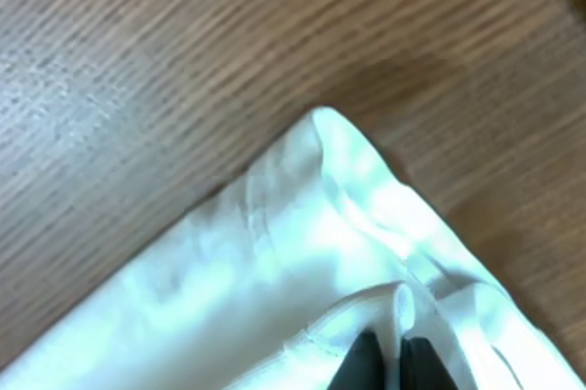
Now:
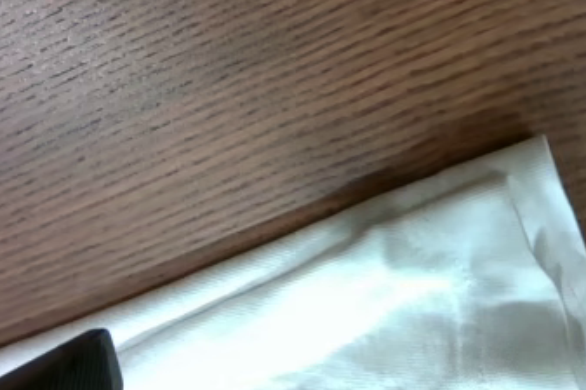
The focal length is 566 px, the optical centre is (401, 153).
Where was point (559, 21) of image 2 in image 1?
[314, 14]
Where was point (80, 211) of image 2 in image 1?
out of view
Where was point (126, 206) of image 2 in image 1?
[25, 263]
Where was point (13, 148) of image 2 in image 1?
out of view
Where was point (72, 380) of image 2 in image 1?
on the gripper
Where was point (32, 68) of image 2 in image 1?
out of view
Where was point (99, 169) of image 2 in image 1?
out of view
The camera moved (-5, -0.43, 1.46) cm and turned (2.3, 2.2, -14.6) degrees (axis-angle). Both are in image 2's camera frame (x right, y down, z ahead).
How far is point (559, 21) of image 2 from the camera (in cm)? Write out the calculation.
Same point in image 1: (314, 14)
Lens distortion: small
Corrected for the turn = (314, 14) rotated by (-2.3, -2.2, 14.6) degrees = (328, 17)
Disparity in x = 328 - 559 = -231 px
Pixels from centre = 328 - 401 = -73 px
Depth = (focal length · move right - pixels from centre · move ahead) / disparity = (566 · (-5) - (-73) · 1.46) / (-231) = (-2830 - (-106.58)) / (-231) = -2723.42 / (-231) = 11.8 cm
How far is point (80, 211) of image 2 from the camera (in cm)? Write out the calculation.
Same point in image 1: out of view, so can't triangulate
Depth ≈ 14.0 cm
